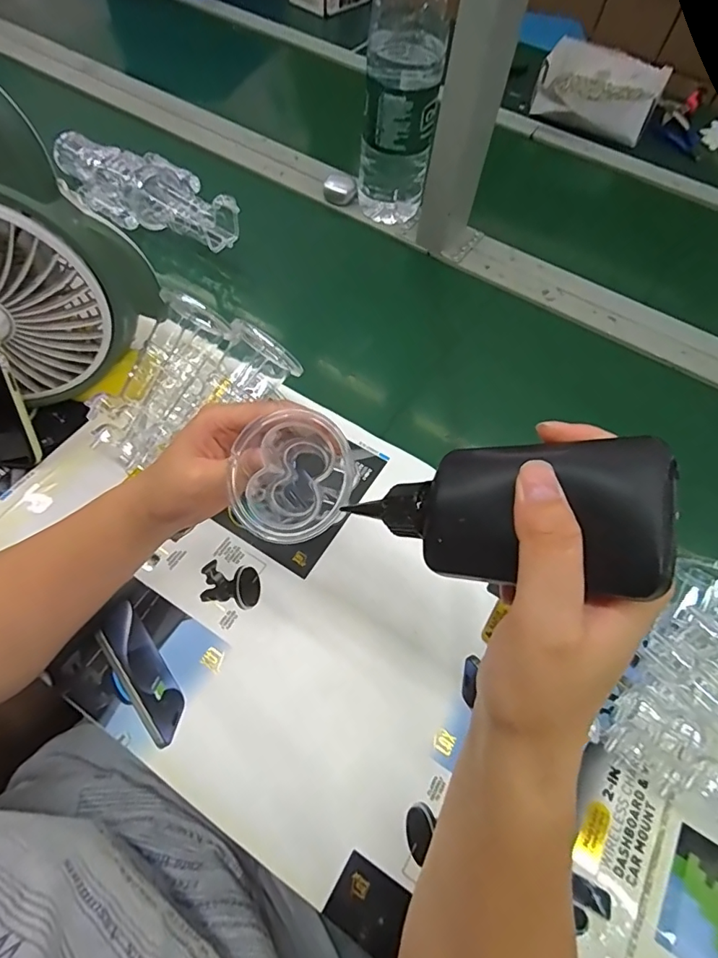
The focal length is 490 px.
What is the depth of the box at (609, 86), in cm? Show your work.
Edge pixels: (540, 70), (654, 107)
Physical size ~ 21.1 cm
Size in the image = sqrt((654 - 540)**2 + (107 - 70)**2) = 120 px
Distance = focal length * physical size / size in the image = 490 * 21.1 / 120 = 86.2 cm
